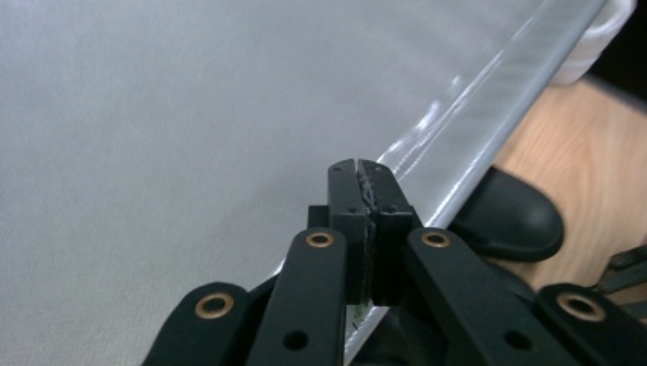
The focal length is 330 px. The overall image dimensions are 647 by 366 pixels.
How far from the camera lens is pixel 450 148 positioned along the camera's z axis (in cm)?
13.8

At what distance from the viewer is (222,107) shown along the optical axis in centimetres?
14.6

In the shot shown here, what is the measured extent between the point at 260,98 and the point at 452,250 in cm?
11.1

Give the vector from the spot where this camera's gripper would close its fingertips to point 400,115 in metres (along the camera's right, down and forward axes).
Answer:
(0.026, -0.034, 0.043)

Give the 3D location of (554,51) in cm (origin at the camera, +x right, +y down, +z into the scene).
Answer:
(11.2, -6.4, 15.9)

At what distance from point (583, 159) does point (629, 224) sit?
3.28 inches

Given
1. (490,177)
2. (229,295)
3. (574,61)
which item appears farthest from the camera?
(574,61)

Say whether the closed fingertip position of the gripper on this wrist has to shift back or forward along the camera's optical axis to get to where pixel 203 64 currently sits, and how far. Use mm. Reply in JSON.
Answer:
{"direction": "forward", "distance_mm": 37}

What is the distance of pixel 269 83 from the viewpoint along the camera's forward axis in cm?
15.2

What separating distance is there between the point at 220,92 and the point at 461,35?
0.124 metres

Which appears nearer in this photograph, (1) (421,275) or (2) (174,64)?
(1) (421,275)

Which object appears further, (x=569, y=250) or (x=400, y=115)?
(x=569, y=250)

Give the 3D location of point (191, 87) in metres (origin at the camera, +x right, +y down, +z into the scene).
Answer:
(-0.058, -0.042, 0.146)

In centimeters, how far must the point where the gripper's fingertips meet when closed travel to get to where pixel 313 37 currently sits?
8.9

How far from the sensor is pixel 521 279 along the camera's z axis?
0.301 metres

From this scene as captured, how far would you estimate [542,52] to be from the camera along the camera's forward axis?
16.0cm

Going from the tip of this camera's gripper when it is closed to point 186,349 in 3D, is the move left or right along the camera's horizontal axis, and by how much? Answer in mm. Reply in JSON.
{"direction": "left", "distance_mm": 31}

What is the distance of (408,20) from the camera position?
0.169 m

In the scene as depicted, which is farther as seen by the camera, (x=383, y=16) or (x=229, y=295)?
(x=383, y=16)

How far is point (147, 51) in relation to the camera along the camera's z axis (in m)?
0.146

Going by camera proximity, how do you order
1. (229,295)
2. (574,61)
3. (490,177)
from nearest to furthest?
(229,295), (490,177), (574,61)

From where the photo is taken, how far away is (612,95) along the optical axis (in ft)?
1.451

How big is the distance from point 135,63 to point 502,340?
16.4 centimetres

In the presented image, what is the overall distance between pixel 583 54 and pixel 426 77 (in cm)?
36.1

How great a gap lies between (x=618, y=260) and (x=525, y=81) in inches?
8.42

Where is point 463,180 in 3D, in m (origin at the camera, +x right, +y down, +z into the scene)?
(0.046, -0.001, 0.110)

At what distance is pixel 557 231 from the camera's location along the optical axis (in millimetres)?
291
